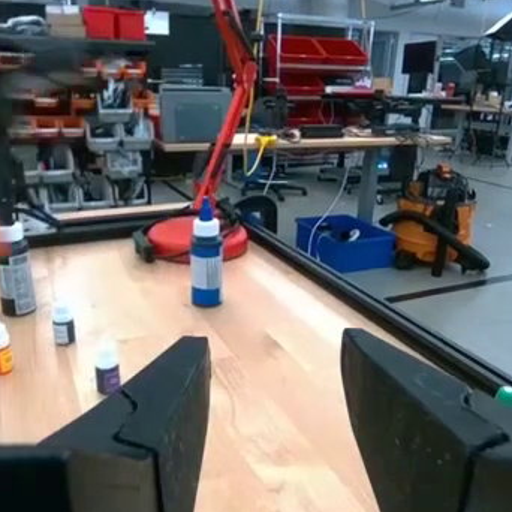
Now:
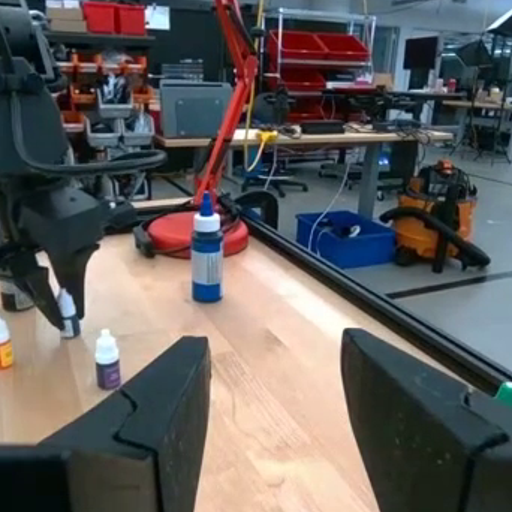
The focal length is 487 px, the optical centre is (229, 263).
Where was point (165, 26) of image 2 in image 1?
[164, 31]
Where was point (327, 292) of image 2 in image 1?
[326, 297]
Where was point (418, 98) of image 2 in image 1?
[417, 102]
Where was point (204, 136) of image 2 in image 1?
[203, 141]
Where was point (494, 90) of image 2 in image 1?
[493, 94]
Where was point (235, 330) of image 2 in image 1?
[235, 334]
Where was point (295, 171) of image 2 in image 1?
[294, 175]
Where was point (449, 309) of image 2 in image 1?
[448, 312]
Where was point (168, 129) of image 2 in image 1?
[167, 134]
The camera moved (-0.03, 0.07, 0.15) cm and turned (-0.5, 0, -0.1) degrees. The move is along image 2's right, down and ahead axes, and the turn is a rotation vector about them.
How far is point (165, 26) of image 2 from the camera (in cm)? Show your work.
Same point in image 1: (164, 31)
Lens distortion: small
With the camera's turn undone = (164, 31) rotated by (0.5, 0, 0.1) degrees = (164, 26)
Shift in x = 164 - 165 = -1 px, too small to triangulate
Estimated depth ≈ 369.6 cm
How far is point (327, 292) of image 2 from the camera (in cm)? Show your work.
Same point in image 1: (326, 297)
Lens distortion: small
With the camera's turn undone = (326, 297) rotated by (0.5, 0, 0.1) degrees = (326, 293)
Shift in x = 326 - 327 = -1 px, too small to triangulate
Estimated depth ≈ 56.3 cm
